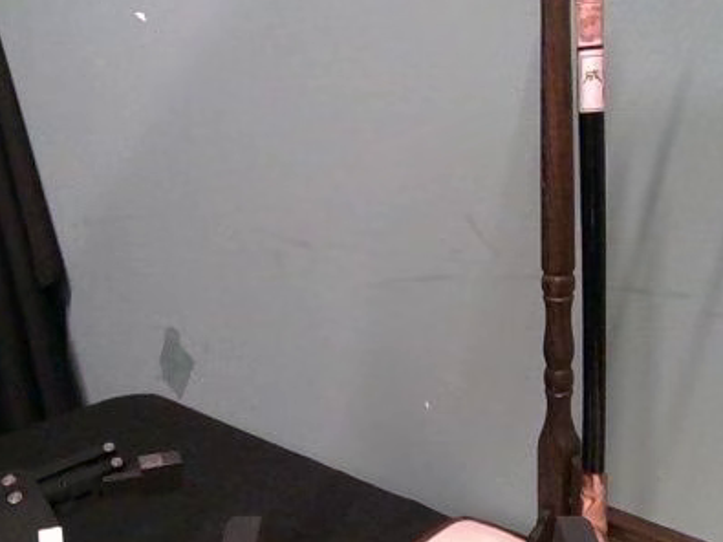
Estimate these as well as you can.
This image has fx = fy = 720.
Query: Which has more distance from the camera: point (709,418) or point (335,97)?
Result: That's point (335,97).
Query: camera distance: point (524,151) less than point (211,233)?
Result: yes
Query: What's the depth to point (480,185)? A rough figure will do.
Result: Roughly 45 centimetres from the viewpoint.
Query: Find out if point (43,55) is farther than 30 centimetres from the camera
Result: yes
